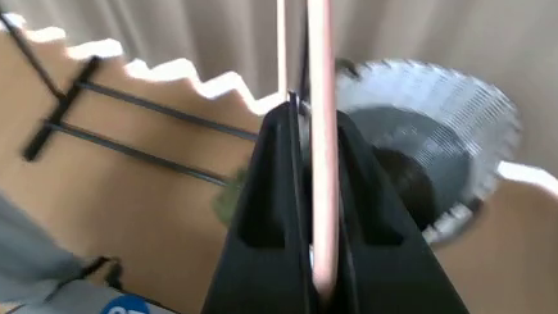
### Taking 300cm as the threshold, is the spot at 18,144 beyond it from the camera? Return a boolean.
false

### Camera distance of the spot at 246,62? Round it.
118cm, roughly.

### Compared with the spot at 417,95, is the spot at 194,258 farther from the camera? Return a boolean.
true

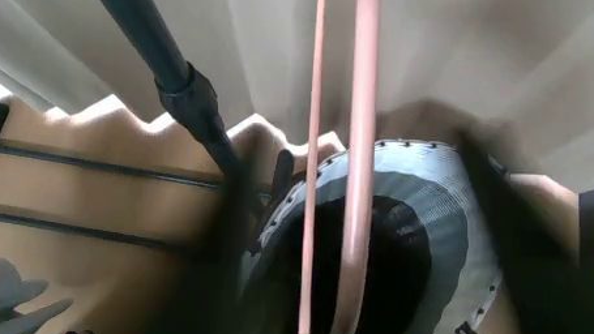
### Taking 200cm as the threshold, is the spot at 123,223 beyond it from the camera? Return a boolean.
false

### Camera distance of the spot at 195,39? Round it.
71cm, roughly.

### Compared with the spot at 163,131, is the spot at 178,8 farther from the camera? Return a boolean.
false

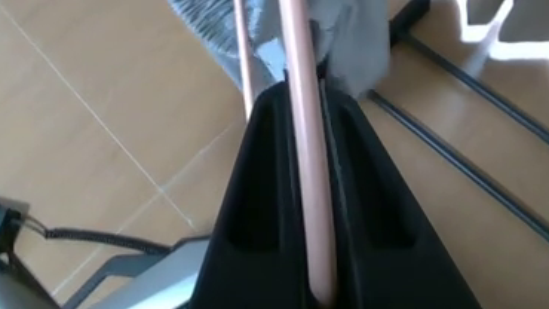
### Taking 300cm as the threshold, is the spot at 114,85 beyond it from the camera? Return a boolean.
false

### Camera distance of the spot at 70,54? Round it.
116cm, roughly.

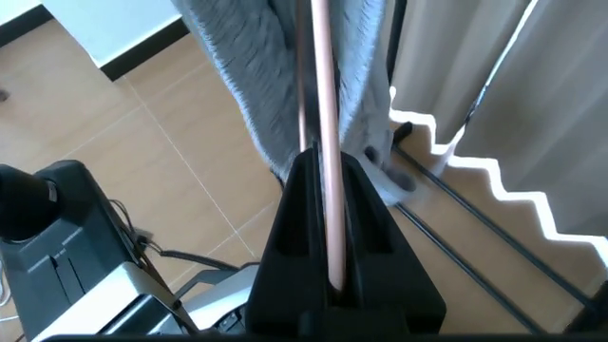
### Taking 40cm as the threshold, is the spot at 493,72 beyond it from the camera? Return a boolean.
true

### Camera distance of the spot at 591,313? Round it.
77cm, roughly.

